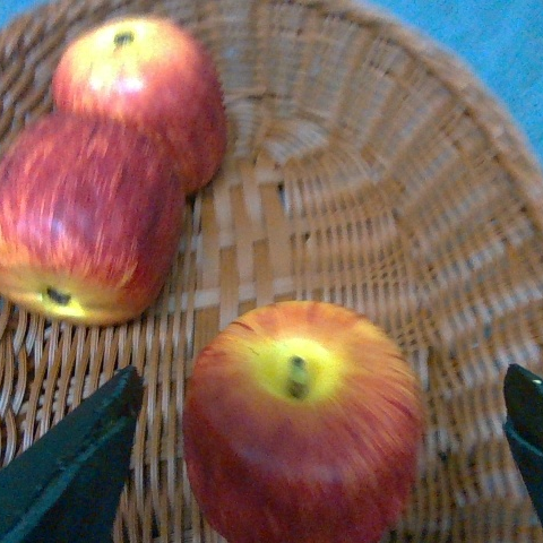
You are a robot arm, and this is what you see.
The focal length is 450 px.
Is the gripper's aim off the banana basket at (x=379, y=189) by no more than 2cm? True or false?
False.
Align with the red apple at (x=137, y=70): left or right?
Pretty sure it's left.
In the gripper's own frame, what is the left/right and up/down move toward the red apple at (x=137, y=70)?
It's 2.3in left and 2.1in up.
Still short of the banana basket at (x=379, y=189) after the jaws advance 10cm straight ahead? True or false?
True.
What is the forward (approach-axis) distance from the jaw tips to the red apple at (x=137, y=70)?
That'd be 4.1in.
